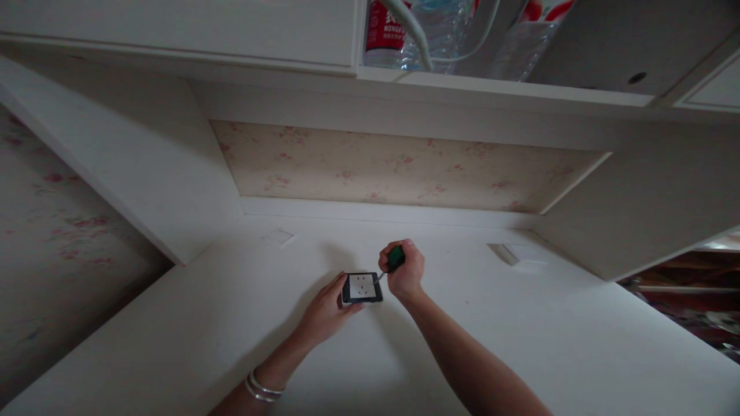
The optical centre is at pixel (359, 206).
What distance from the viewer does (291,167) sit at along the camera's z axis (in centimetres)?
58.7

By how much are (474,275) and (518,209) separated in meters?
0.432

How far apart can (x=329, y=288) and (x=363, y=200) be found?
1.339ft

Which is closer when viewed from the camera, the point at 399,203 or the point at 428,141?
the point at 428,141

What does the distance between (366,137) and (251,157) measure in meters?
0.366

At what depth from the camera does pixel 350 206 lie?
684mm

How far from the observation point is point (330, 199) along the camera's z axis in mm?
677

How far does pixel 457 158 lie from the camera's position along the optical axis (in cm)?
56.5

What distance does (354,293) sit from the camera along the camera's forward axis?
38.4 centimetres

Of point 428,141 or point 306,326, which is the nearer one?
point 306,326

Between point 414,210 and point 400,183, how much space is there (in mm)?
160

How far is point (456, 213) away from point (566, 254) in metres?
0.413

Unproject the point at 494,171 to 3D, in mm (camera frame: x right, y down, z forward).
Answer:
(454, -158, 602)

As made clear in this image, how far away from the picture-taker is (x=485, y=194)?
2.214 feet

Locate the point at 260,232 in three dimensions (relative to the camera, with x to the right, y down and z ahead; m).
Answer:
(-0.332, 0.111, 0.594)

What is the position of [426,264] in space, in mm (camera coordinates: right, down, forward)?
(221, 252, 593)

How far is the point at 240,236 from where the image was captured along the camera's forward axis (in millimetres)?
577

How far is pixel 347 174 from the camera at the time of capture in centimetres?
59.8

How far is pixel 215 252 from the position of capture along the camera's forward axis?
20.30 inches

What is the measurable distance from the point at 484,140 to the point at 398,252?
512 mm

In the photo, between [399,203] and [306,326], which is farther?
[399,203]
